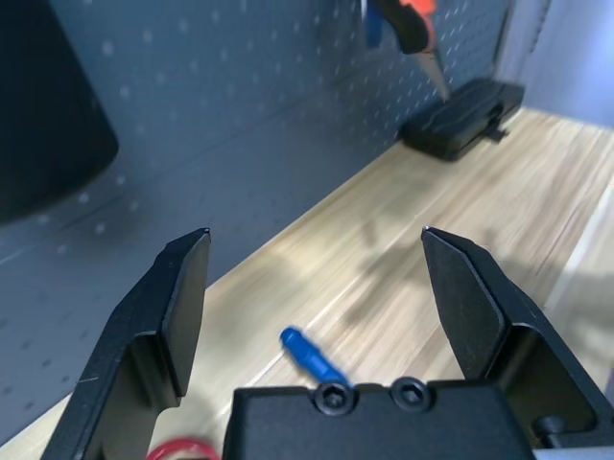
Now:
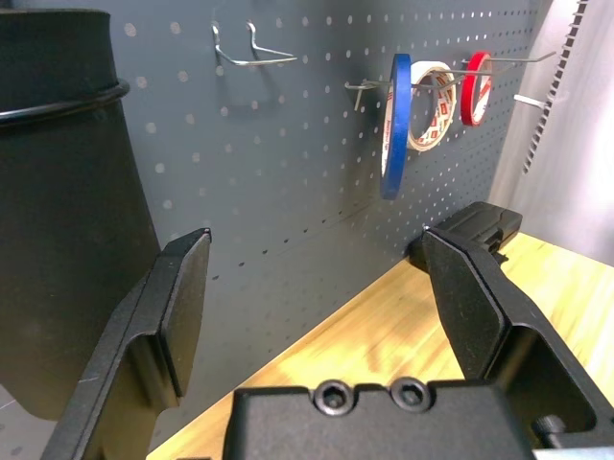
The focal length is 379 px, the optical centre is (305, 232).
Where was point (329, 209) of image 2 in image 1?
[305, 73]
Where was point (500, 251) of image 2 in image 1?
[499, 127]
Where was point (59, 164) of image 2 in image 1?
out of view
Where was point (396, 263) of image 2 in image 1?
[389, 146]
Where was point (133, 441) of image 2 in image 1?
on the gripper
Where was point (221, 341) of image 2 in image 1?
[204, 220]
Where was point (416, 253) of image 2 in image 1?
[410, 137]
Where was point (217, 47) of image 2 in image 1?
out of view
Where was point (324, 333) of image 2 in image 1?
[316, 217]
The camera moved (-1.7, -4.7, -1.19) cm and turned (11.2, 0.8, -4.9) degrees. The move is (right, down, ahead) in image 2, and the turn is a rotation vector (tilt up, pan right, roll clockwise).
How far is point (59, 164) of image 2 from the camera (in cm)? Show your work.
Match in image 1: out of view, so can't triangulate
Depth ≈ 10.5 cm
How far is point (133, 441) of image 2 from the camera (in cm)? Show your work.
Match in image 1: it moves with the camera, so can't triangulate
Depth ≈ 7.8 cm
